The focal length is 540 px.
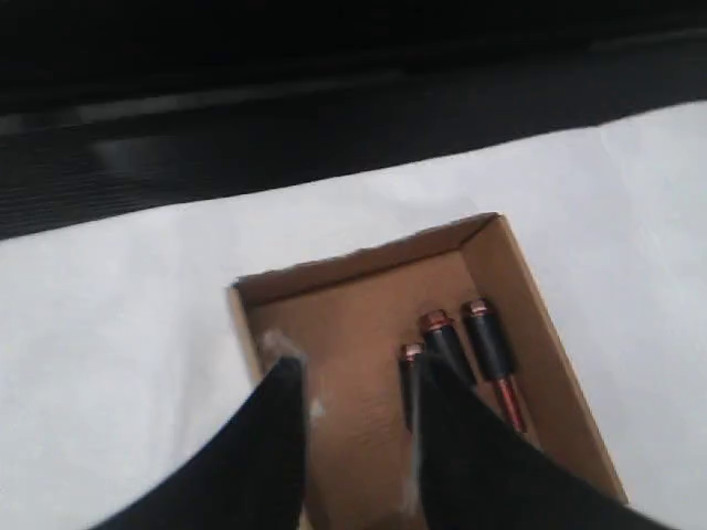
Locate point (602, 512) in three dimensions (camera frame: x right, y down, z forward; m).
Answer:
(0.028, 0.031, 0.062)

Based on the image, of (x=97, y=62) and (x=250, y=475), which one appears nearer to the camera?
(x=250, y=475)

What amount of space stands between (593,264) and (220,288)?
0.675ft

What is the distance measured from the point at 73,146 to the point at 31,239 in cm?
4.6

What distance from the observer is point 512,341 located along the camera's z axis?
26.1 centimetres

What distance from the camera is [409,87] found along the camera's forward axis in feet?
1.005

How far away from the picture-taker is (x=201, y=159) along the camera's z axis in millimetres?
265

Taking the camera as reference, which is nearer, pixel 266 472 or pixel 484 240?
pixel 266 472

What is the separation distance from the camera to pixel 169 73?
272 millimetres

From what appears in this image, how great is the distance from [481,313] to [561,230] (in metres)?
0.084

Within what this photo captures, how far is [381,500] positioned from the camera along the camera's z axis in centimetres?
25.1

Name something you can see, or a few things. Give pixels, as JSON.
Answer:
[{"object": "cardboard box", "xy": [365, 255]}]

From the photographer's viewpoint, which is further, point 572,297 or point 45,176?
point 572,297

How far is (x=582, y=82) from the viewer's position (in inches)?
13.37

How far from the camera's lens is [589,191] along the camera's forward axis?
0.320m

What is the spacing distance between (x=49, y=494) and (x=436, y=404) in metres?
0.203

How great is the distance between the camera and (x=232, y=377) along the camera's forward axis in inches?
9.74

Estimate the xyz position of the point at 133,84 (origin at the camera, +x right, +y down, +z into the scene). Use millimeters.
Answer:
(-107, -76, 265)
